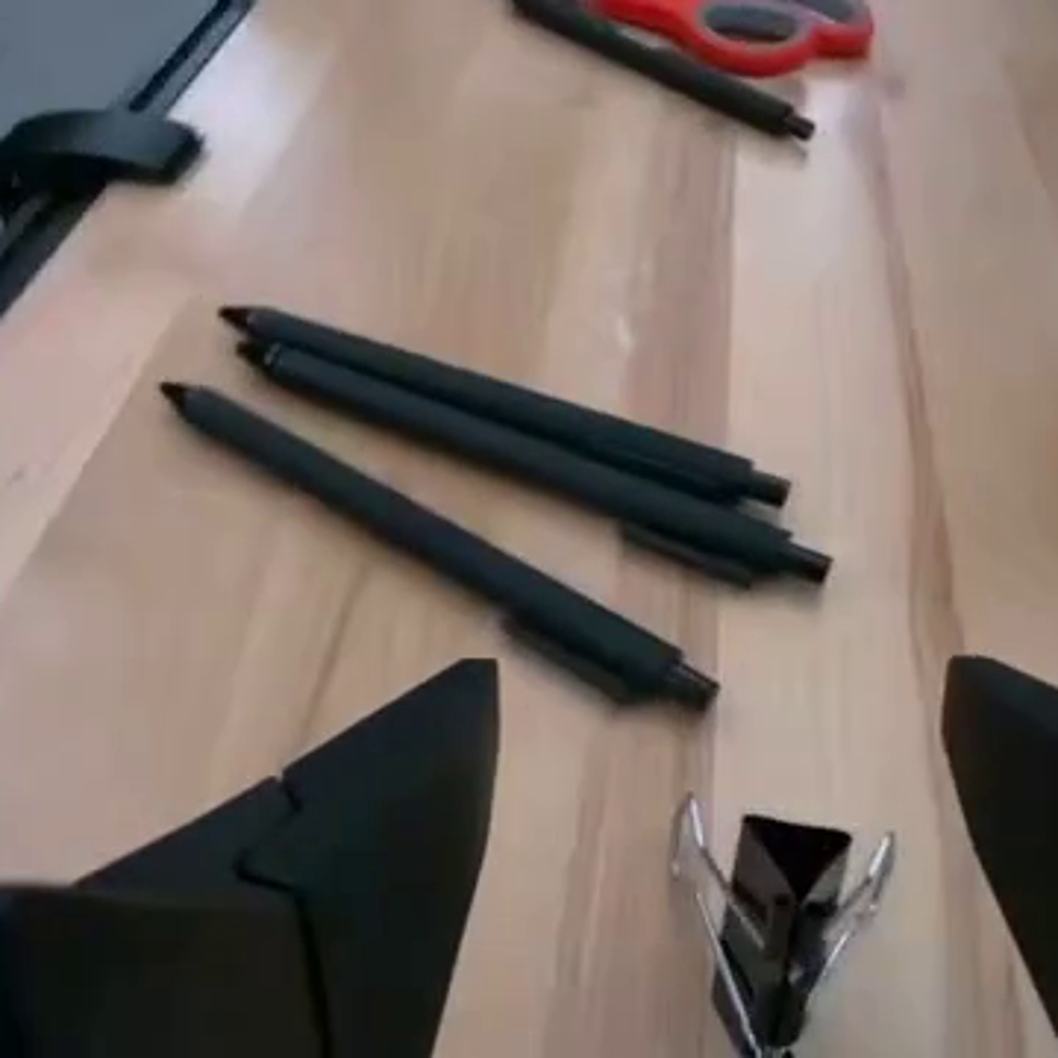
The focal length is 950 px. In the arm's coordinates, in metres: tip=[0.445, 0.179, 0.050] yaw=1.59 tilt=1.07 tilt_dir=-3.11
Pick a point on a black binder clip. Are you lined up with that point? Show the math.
Black binder clip: pixel (786, 894)
Going straight down, the gripper lands at: (697, 875)
Gap right in the picture ~ 0.010 m
Gap up in the picture ~ -0.015 m
Picture right, in the arm's axes = (cos(yaw), sin(yaw)) = (cos(1.59), sin(1.59)) = (-0.019, 1.000)
Picture up, in the arm's axes = (-sin(yaw), cos(yaw)) = (-1.000, -0.019)
Move = gap right * picture right + gap up * picture up = 0.010 * (-0.019, 1.000) + (-0.015) * (-1.000, -0.019) = (0.015, 0.010) m
Target = tip + move = (0.445, 0.179) + (0.015, 0.010) = (0.460, 0.189) m
Distance to move = sqrt(0.015**2 + 0.010**2) = 0.018 m
Lined up (within 0.02 m)? 0.018 < 0.02, so yes
